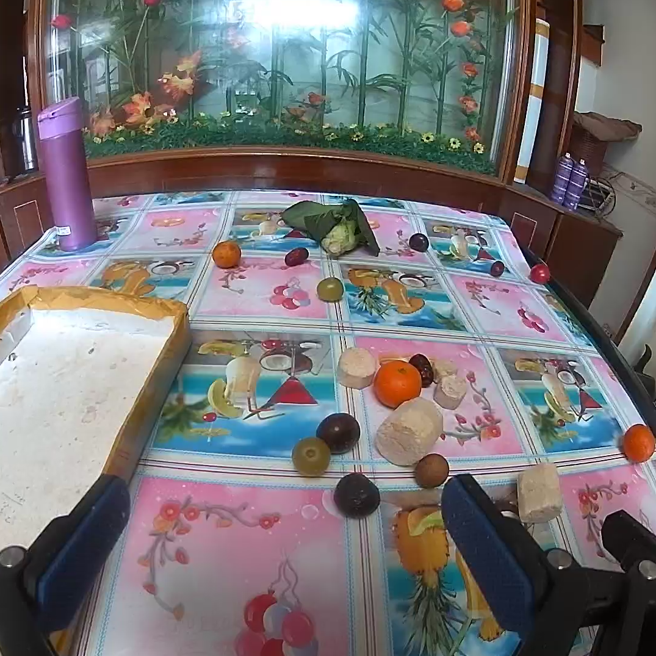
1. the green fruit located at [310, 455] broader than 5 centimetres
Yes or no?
no
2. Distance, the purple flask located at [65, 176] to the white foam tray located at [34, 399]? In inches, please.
~13.1 inches
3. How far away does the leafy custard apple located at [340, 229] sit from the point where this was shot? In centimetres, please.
~43.0 centimetres
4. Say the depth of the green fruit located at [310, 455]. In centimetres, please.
~20.9 centimetres
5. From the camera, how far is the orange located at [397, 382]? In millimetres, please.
~253 millimetres
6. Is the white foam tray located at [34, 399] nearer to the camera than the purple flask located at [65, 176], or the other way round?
the white foam tray
